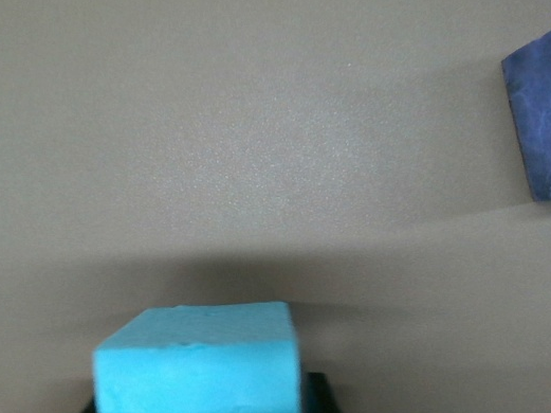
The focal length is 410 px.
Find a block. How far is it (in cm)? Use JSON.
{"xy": [197, 383], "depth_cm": 11.1}
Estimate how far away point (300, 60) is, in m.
0.167
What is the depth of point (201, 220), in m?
0.171
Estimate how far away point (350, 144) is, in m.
0.168
